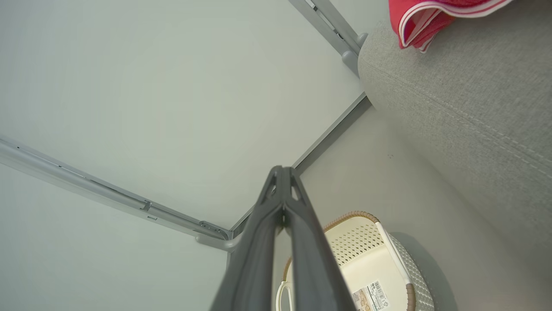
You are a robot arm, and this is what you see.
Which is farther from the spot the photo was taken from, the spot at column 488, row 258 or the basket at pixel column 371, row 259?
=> the basket at pixel column 371, row 259
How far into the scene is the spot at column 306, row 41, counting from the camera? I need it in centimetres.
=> 67.0cm
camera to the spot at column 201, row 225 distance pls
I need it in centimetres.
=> 103.7cm
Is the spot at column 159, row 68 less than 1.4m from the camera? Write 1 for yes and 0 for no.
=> 1
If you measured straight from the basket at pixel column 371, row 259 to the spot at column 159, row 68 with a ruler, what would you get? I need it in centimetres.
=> 82.5cm
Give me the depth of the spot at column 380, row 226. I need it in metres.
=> 0.378m
